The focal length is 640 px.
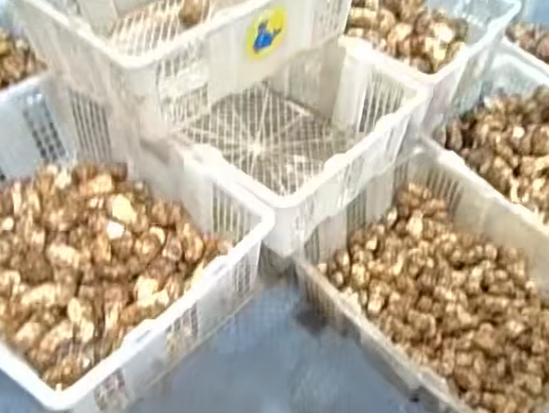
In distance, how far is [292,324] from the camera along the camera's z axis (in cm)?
107.2

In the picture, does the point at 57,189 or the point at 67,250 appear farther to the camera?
the point at 57,189

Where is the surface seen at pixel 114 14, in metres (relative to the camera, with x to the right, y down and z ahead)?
(-0.257, -0.313, 1.081)

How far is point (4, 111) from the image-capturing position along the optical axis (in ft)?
3.302

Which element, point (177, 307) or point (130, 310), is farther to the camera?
point (130, 310)

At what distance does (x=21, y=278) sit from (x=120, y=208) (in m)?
0.160

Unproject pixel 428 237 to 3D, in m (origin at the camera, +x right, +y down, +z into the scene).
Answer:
(0.273, 0.055, 1.094)

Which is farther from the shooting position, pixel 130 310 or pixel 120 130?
pixel 120 130

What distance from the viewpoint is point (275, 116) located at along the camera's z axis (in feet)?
3.877

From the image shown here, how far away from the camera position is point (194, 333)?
0.862 m

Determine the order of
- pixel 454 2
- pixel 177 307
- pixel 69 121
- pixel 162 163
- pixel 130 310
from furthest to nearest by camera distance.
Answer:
pixel 454 2
pixel 69 121
pixel 162 163
pixel 130 310
pixel 177 307

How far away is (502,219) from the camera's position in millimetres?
1065

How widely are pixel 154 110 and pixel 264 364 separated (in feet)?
1.446

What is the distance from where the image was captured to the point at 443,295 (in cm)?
100.5

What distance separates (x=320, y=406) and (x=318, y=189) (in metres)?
0.348

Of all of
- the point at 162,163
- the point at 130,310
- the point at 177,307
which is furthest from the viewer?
the point at 162,163

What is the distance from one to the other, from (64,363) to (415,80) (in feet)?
2.170

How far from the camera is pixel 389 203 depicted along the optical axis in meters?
1.141

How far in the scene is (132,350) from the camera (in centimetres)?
72.5

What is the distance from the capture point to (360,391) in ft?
3.310

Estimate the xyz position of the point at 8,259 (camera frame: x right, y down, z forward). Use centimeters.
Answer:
(-36.4, 7.4, 93.4)

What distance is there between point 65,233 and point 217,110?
0.373m

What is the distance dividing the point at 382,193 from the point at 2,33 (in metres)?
0.861
